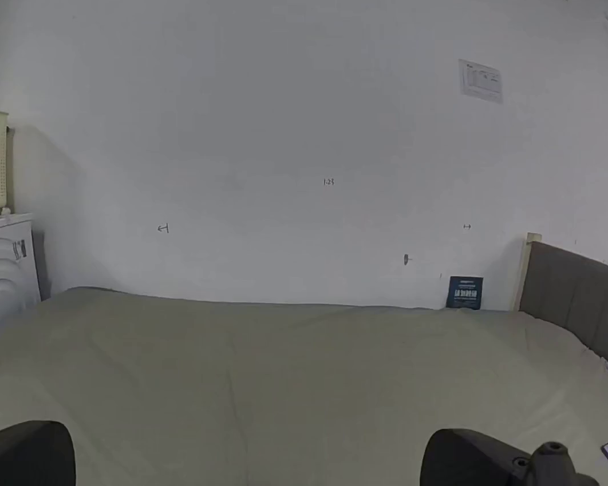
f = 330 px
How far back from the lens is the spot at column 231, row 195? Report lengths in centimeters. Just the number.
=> 120.0
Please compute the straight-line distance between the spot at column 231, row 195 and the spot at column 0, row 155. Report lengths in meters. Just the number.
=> 1.093
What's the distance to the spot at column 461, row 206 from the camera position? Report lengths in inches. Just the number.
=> 49.9
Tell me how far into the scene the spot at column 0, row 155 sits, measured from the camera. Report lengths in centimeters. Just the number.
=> 97.4
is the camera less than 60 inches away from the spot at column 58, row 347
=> yes
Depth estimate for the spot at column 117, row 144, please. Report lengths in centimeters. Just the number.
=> 113.5
